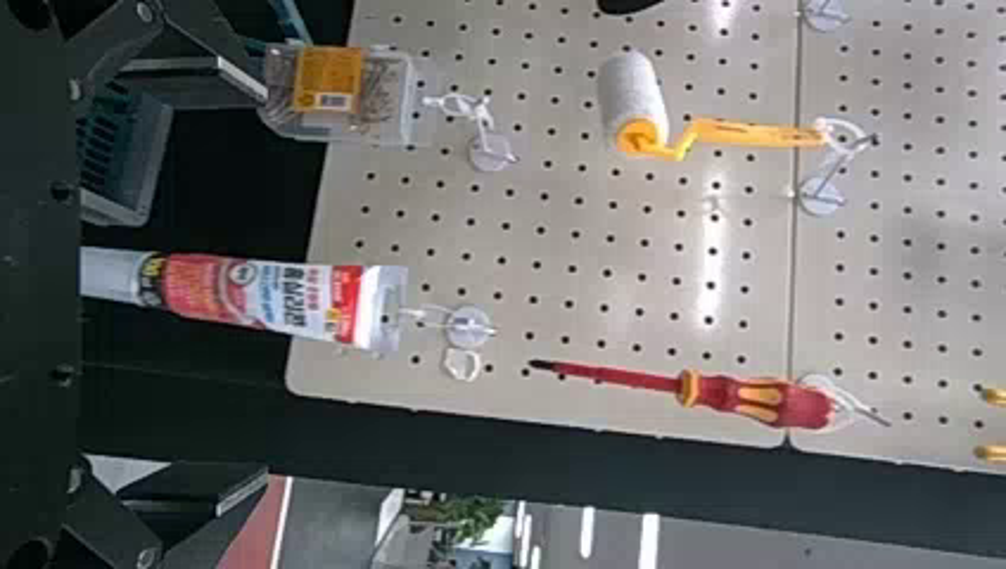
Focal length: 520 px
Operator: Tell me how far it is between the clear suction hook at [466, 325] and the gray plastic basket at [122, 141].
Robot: 29.8cm.
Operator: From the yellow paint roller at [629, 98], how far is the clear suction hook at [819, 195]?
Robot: 22.2cm.
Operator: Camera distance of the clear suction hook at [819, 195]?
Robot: 44.0cm.
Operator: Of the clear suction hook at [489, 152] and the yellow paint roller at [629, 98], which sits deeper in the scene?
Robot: The clear suction hook.
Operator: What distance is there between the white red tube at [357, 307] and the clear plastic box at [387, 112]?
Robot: 12.9cm.
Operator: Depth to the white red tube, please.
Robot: 31.6cm.
